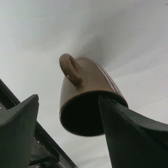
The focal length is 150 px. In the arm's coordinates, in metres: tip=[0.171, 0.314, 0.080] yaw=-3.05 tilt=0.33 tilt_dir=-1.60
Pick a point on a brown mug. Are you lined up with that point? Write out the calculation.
Brown mug: at (88, 98)
Where the gripper would land: (66, 94)
Offset right in the image ≈ 0.028 m
Offset up in the image ≈ -0.026 m
Image right, in the arm's axes = (cos(yaw), sin(yaw)) = (cos(-3.05), sin(-3.05)) = (-0.996, -0.091)
Image up, in the arm's axes = (-sin(yaw), cos(yaw)) = (0.091, -0.996)
Move = offset right × image right + offset up × image up = 0.028 × (-0.996, -0.091) + (-0.026) × (0.091, -0.996) = (-0.030, 0.023) m
Target = tip + move = (0.171, 0.314) + (-0.030, 0.023) = (0.141, 0.337) m
Length of the move = √((-0.030)² + 0.023²) = 0.038 m
Lined up (within 0.02 m)? 0.038 ≥ 0.02, so no
